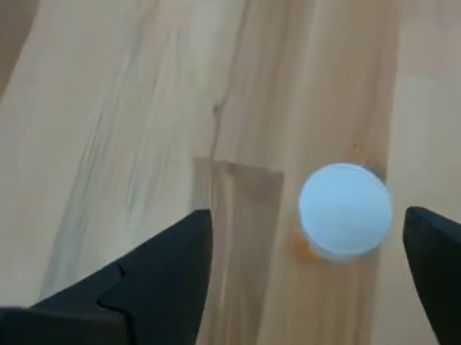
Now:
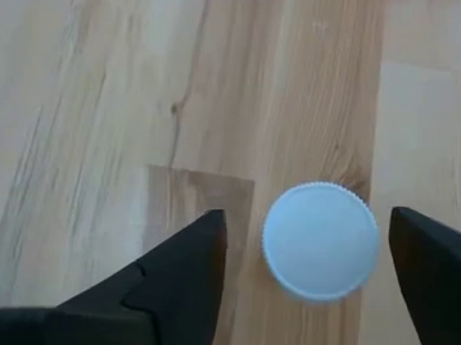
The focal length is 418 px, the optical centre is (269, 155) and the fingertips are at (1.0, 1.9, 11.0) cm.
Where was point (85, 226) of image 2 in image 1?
[139, 208]
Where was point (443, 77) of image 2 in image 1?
[451, 85]
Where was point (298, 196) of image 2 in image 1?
[328, 174]
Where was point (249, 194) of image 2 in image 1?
[279, 182]
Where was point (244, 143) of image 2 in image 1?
[275, 138]
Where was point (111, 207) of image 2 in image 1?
[160, 192]
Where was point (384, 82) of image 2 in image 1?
[399, 88]
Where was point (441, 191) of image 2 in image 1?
[449, 189]
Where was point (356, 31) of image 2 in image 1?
[374, 42]
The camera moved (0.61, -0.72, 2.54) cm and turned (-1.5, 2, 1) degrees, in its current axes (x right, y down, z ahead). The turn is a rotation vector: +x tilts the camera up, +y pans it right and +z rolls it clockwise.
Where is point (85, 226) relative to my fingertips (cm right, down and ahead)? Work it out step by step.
Same point in image 1: (139, 208)
Lens distortion: small
With the camera's turn undone = (139, 208) rotated by (1.5, -2, -1) degrees = (124, 200)
Shift in x = 124 − 85 = 39 px
Pixels from centre = 124 − 269 = -145 px
Depth = (focal length × move right − pixels from centre × move ahead) ÷ shift = (418 × 0.61 − (-145) × 2.54) ÷ 39 = (254.98 − (-368.3)) ÷ 39 = 623.28 ÷ 39 = 16.0 cm
Right of the camera = (x − centre x) × depth ÷ focal length = (85 − 269) × 16.0 ÷ 418 = -7.0 cm
Down from the camera = (y − centre y) × depth ÷ focal length = (226 − 155) × 16.0 ÷ 418 = 2.7 cm
Offset = (right, down, depth) − fingertips = (-7.0, 2.7, 16.0) − (1.0, 1.9, 11.0) = (-8.0, 0.8, 5.0) cm
Between the fingers? no
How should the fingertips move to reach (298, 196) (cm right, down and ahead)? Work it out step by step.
Same point in image 1: (328, 174)
Lens distortion: small
With the camera's turn undone = (328, 174) rotated by (1.5, -2, -1) degrees = (313, 162)
Shift in y = 162 − 196 = -34 px
Pixels from centre = 162 − 155 = 7 px
Depth = (focal length × move down − pixels from centre × move ahead) ÷ shift = (418 × (-0.72) − 7 × 2.54) ÷ (-34) = (-300.96 − 17.78) ÷ (-34) = -318.74 ÷ (-34) = 9.4 cm
Right of the camera = (x − centre x) × depth ÷ focal length = (298 − 269) × 9.4 ÷ 418 = 0.7 cm
Down from the camera = (y − centre y) × depth ÷ focal length = (196 − 155) × 9.4 ÷ 418 = 0.9 cm
Offset = (right, down, depth) − fingertips = (0.7, 0.9, 9.4) − (1.0, 1.9, 11.0) = (-0.3, -1.0, -1.6) cm
Between the fingers? maybe
